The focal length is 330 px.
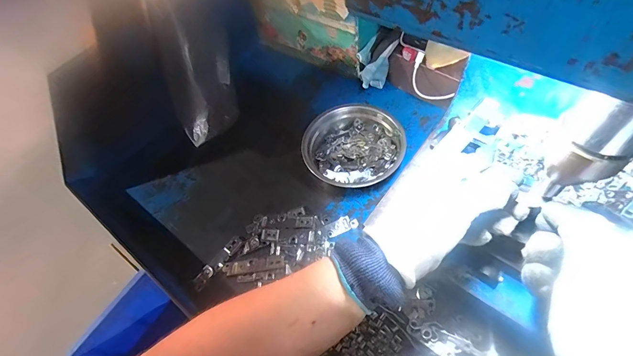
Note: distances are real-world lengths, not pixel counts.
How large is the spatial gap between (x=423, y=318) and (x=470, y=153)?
0.565ft

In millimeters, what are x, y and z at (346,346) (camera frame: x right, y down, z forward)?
(31, 172, 336)

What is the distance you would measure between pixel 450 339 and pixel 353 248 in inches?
6.35

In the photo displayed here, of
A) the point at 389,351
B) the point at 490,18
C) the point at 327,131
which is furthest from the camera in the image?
the point at 327,131

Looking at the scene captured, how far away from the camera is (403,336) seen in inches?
12.97

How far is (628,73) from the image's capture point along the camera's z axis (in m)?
0.096

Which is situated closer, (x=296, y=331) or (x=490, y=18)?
(x=490, y=18)

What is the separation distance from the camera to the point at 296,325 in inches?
9.87

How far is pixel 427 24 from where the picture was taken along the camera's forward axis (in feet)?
0.404

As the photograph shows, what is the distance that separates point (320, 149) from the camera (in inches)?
20.42

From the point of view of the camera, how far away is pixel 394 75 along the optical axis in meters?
0.567

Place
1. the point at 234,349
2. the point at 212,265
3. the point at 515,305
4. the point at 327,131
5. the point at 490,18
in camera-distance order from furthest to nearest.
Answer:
1. the point at 327,131
2. the point at 212,265
3. the point at 515,305
4. the point at 234,349
5. the point at 490,18

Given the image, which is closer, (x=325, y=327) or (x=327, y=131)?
(x=325, y=327)

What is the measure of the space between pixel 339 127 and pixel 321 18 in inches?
7.48

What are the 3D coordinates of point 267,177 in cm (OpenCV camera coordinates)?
(-8.0, 0.0, 53.1)

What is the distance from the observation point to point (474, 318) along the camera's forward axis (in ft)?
1.081

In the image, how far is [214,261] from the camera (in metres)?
0.465

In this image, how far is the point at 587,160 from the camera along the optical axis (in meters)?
0.199

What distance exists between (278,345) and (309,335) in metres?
0.025

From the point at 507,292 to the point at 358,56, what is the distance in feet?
1.300

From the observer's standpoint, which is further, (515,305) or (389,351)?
(389,351)

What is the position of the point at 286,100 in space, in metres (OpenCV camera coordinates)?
(-0.063, -0.159, 0.674)

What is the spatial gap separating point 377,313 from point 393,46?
0.402 m
